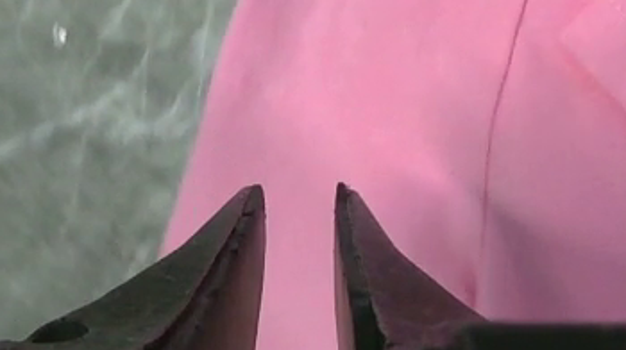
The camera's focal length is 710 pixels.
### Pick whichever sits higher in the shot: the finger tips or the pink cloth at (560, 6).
the pink cloth at (560, 6)

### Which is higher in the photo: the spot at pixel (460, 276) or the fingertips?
the fingertips

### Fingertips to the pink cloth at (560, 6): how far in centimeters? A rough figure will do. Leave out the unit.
8

